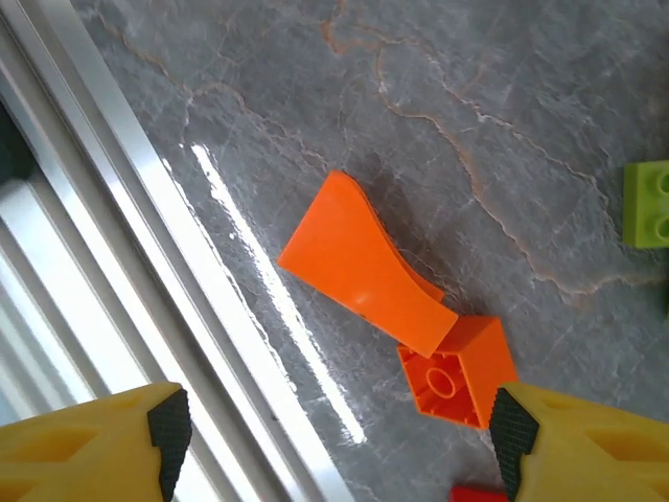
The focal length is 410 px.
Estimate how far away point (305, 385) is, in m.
0.183
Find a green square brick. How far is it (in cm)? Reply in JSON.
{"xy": [646, 178], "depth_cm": 14.6}
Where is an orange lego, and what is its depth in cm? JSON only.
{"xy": [454, 384], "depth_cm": 15.0}
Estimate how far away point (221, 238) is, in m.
0.175
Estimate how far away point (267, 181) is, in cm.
16.9
